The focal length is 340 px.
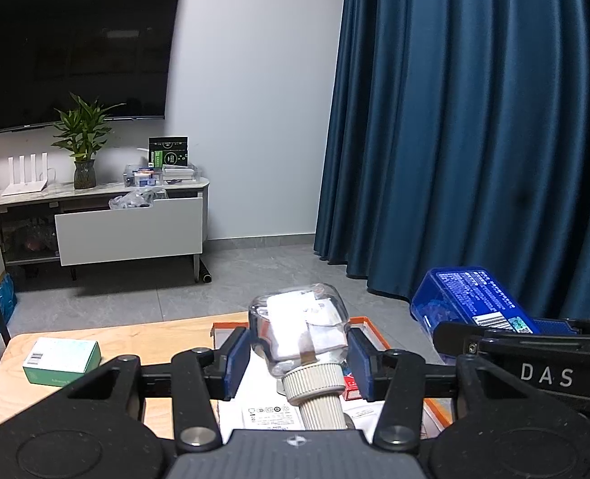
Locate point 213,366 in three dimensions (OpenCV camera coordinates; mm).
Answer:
(-28, 42, 105)

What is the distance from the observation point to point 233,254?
1.85 meters

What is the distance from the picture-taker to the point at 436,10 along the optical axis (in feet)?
3.56

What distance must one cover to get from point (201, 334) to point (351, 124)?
4.607 feet

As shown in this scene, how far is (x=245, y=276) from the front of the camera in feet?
5.24

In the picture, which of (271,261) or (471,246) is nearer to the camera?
(471,246)

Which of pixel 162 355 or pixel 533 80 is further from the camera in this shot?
pixel 533 80

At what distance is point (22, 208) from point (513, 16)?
194.3 cm

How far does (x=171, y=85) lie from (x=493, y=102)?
4.630 feet

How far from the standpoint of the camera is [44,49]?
105.1 centimetres

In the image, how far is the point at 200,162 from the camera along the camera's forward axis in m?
1.65

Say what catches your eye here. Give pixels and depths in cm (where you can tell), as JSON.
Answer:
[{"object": "wooden table", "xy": [150, 339], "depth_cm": 44.9}, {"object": "clear glass bottle", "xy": [300, 330]}, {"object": "TV cabinet", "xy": [128, 230], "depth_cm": 116.9}, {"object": "orange-rimmed tray", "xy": [367, 325]}]

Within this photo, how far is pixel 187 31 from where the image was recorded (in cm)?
138.6

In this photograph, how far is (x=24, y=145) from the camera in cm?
117.6

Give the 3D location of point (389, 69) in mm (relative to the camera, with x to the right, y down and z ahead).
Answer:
(435, -793, 1382)

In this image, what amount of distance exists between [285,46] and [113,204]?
1180 millimetres

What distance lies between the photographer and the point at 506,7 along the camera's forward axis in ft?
2.56

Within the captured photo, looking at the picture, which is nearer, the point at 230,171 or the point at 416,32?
the point at 416,32
